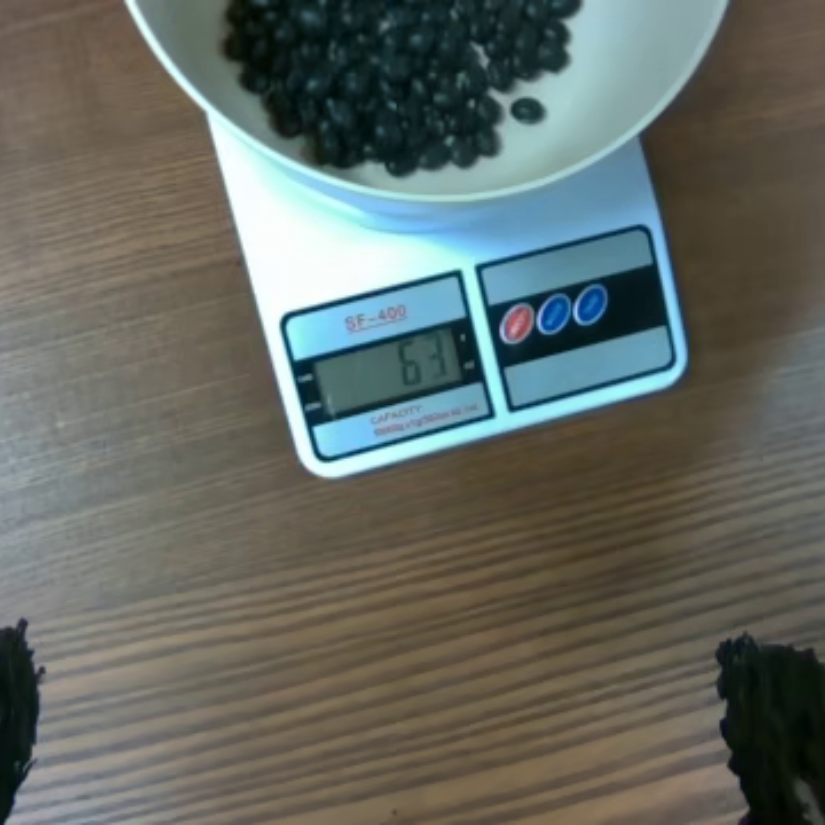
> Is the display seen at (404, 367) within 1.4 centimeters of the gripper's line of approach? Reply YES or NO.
NO.
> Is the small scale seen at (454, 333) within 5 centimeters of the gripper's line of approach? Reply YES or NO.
YES.
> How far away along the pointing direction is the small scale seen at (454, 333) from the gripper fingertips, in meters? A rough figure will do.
0.19 meters.
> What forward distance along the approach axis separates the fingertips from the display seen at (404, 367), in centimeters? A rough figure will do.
18 centimeters.
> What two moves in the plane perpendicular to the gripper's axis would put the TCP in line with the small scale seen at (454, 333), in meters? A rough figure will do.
Right: 0.02 meters, down: 0.02 meters.
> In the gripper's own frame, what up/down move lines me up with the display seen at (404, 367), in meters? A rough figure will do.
Down: 0.03 meters.
